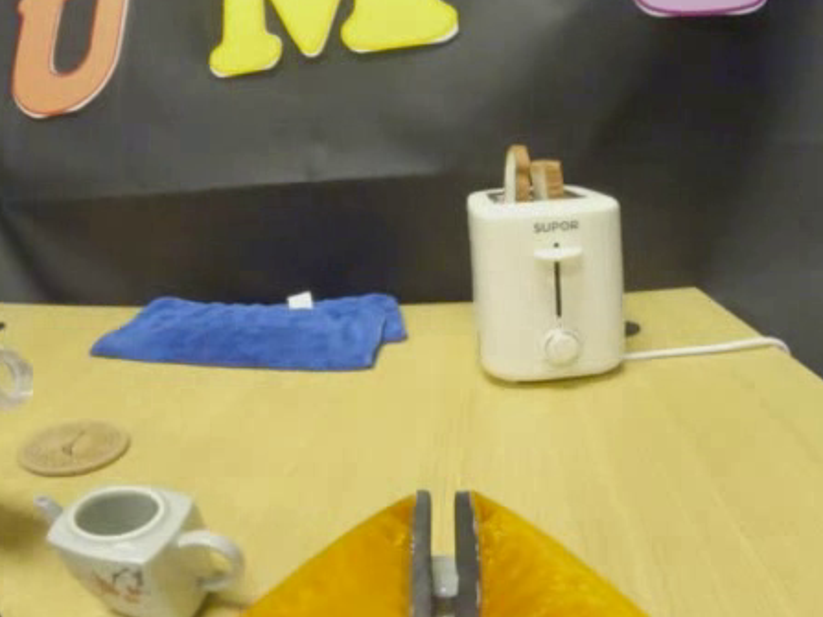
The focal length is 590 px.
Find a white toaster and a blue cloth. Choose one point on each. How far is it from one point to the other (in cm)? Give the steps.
White toaster: at (547, 247), depth ≈ 45.4 cm
Blue cloth: at (336, 334), depth ≈ 61.8 cm
Gap across the image ≈ 22.6 cm
Depth gap = 61.8 - 45.4 = 16.4 cm
Straight-line distance = √(gap across the image² + depth gap²) = √(22.6² + 16.4²) = 27.9 cm
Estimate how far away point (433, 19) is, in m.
0.669
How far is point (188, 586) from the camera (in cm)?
19.0
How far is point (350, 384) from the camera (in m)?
0.507
